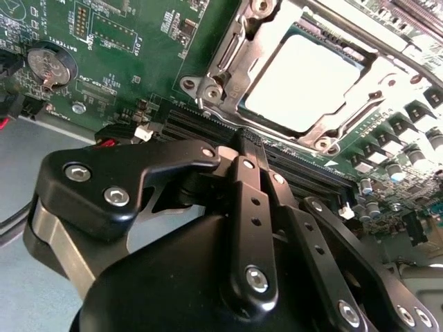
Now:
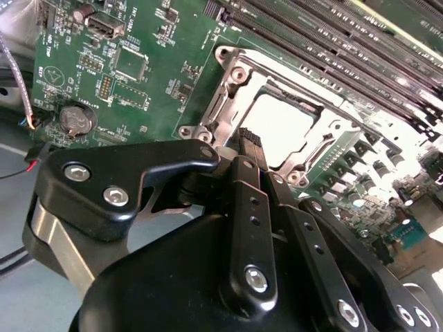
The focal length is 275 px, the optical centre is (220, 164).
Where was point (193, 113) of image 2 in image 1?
[198, 60]
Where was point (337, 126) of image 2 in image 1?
[391, 82]
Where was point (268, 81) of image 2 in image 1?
[304, 15]
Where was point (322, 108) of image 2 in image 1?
[374, 56]
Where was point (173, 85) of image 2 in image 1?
[170, 20]
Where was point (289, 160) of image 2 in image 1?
[320, 124]
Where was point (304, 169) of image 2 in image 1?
[336, 135]
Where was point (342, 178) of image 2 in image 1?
[383, 146]
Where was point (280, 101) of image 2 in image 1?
[317, 45]
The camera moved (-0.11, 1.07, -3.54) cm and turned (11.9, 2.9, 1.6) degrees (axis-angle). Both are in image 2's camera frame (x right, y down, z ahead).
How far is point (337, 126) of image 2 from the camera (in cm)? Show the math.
In image 1: (391, 82)
Lens distortion: small
Corrected for the turn = (391, 82) rotated by (-11.9, -2.9, -1.6) degrees = (365, 139)
Disparity in x = 365 - 337 = 28 px
Pixels from centre = 365 - 220 = 145 px
Depth = (focal length × move right - pixels from centre × move ahead) / disparity = (275 × (-0.11) - 145 × (-3.54)) / 28 = (-30.25 - (-513.3)) / 28 = 483.05 / 28 = 17.3 cm
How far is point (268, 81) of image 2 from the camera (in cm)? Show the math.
In image 1: (304, 15)
Lens distortion: small
Corrected for the turn = (304, 15) rotated by (-11.9, -2.9, -1.6) degrees = (280, 82)
Disparity in x = 280 - 268 = 12 px
Pixels from centre = 280 - 220 = 60 px
Depth = (focal length × move right - pixels from centre × move ahead) / disparity = (275 × (-0.11) - 60 × (-3.54)) / 12 = (-30.25 - (-212.4)) / 12 = 182.15 / 12 = 15.2 cm
